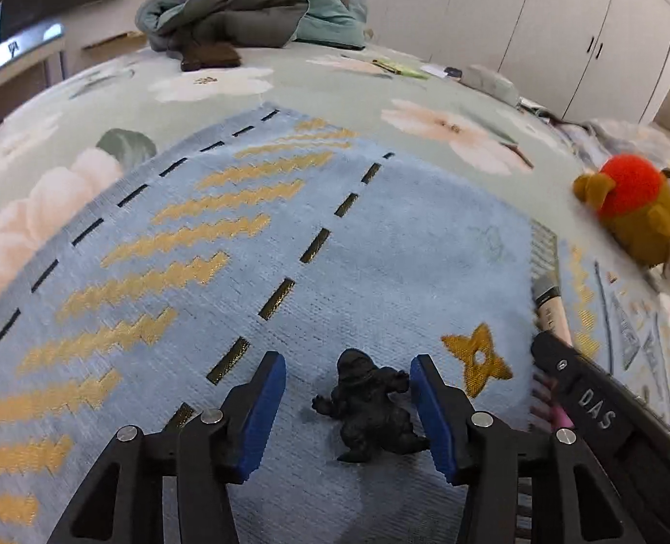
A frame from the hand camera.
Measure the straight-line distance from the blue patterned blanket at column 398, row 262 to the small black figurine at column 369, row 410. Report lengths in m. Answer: 0.087 meters
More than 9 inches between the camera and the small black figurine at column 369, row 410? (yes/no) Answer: no
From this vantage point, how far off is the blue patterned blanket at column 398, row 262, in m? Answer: 0.162 meters
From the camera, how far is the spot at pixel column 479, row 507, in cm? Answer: 4.1 centimeters
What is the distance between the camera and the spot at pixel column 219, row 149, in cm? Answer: 21.1 centimeters
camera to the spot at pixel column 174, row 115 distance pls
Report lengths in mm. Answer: 252 millimeters
